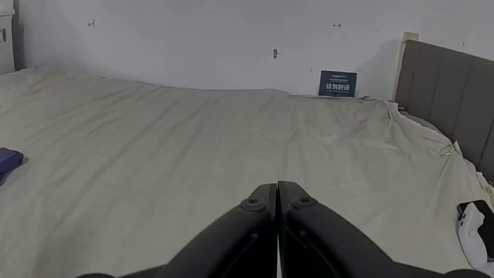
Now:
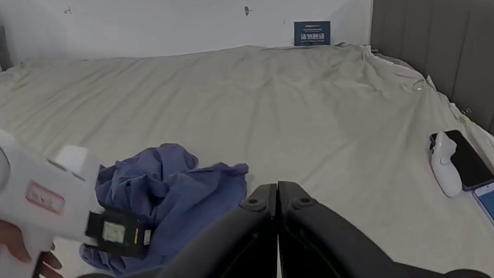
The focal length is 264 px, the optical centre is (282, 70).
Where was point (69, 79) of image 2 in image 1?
[85, 97]
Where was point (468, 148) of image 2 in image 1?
[492, 219]
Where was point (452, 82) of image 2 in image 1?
[480, 151]
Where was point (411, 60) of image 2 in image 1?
[439, 123]
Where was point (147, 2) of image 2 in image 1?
[175, 30]
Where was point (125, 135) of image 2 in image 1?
[143, 174]
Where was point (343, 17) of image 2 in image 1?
[371, 71]
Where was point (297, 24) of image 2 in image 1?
[324, 73]
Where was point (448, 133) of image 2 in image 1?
[475, 204]
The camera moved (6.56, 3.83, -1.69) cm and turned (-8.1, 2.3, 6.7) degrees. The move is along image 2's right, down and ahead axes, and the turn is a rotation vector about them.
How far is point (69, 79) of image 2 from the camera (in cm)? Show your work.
In image 1: (85, 97)
Lens distortion: too large to triangulate
Depth ~ 82.9 cm
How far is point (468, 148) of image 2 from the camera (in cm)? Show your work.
In image 1: (492, 219)
Lens distortion: too large to triangulate
Depth ~ 43.7 cm
